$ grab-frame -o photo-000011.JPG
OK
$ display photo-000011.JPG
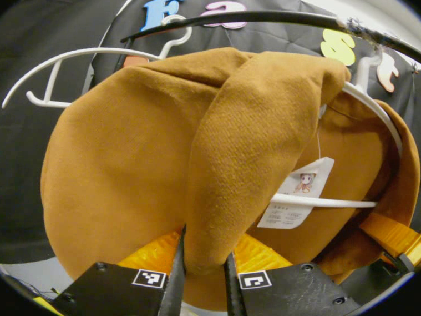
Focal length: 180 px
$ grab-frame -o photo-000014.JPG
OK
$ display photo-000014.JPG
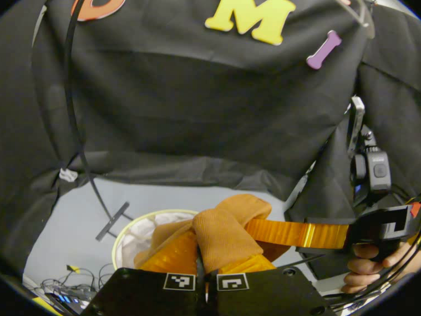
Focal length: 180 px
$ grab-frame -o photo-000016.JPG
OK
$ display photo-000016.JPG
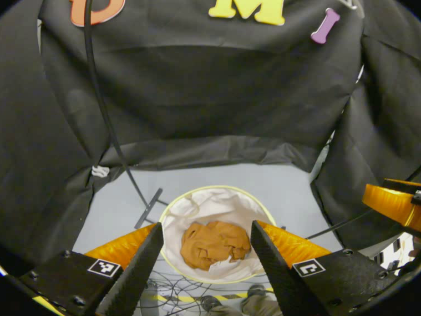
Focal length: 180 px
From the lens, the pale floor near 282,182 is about 1.21 m away.
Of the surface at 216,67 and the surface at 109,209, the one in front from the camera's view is the surface at 216,67.
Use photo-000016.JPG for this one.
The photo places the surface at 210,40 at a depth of 0.54 m.
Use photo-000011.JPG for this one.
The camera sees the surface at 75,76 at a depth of 0.58 m.
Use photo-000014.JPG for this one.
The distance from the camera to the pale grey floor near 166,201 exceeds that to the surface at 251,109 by 0.36 m.
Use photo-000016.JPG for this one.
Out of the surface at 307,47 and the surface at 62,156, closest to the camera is the surface at 307,47.
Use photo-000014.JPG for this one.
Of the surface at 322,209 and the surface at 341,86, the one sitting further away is the surface at 322,209.
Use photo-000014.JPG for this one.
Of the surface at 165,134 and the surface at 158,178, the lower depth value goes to the surface at 165,134.
